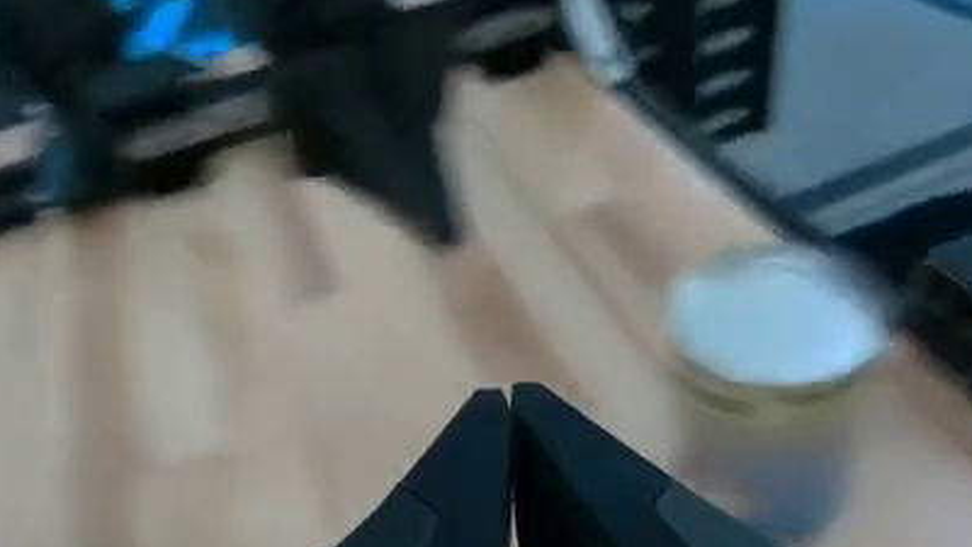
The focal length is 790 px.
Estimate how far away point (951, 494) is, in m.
0.307
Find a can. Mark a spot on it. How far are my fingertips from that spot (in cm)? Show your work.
Where the fingertips would meet: pixel (503, 420), depth ~ 11.0 cm
Can: pixel (776, 309), depth ~ 27.0 cm
Forward = object depth - fingertip depth = 27.0 - 11.0 = 16.0 cm
Right of the fingertips ~ 10.9 cm
Down from the fingertips ~ -1.0 cm
Straight-line distance = sqrt(forward**2 + right**2 + down**2) = sqrt(16.0**2 + 10.9**2 + (-1.0)**2) = 19.4 cm
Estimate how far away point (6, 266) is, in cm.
57.4
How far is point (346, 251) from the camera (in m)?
0.501
